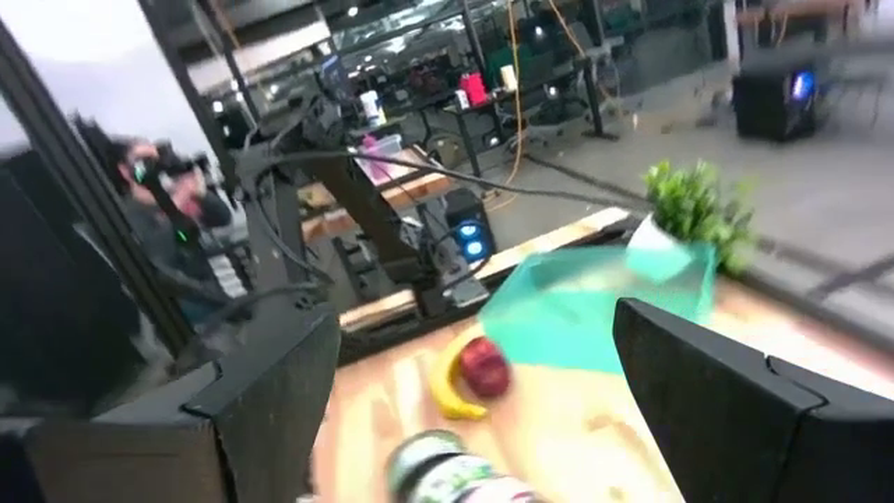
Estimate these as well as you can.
Operator here: in the gripper camera, should I jog up or down to aim at the banana at (457,410)?
Down.

Operator here: in the gripper camera, should I jog up or down to aim at the red apple at (482,361)?
Down.

